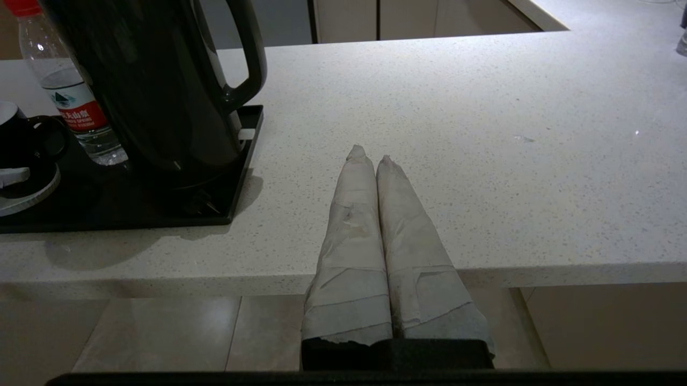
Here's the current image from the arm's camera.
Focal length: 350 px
measured depth of point (117, 43): 11.5 in
further back: point (655, 158) or point (486, 31): point (486, 31)
lens-to-point (628, 53) distance: 24.0 in
3D distance between point (486, 31) and point (655, 158): 45.9 in
nearer of point (293, 180) and point (376, 29): point (293, 180)
depth reading for point (213, 84): 14.0 in
d(point (213, 84), point (376, 29)): 68.4 in
